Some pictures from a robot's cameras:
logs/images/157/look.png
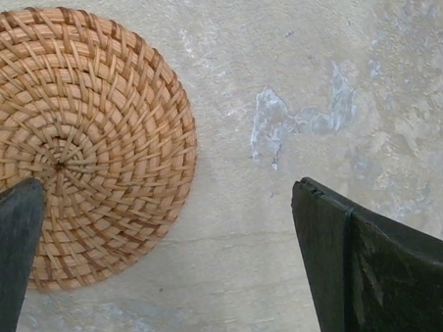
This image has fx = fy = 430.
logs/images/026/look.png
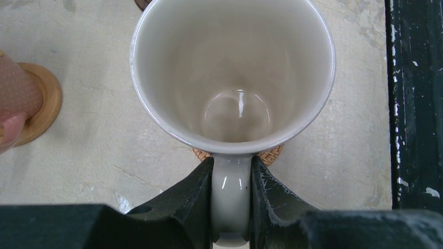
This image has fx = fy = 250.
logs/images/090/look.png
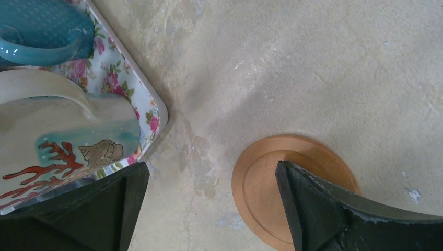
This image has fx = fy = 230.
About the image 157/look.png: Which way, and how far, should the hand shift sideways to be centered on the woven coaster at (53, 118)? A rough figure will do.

Around 4 centimeters left.

